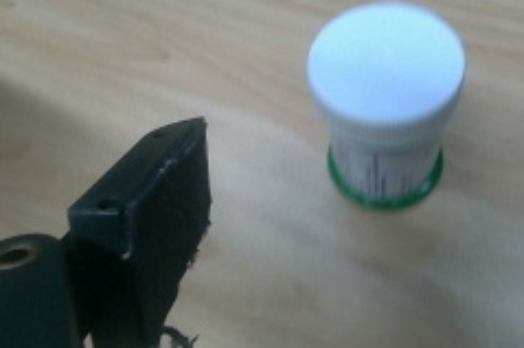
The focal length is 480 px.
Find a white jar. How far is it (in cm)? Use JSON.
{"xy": [386, 101], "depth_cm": 11.6}
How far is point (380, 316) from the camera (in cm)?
14.0
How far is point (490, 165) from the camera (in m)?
0.162
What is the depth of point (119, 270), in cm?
6.7
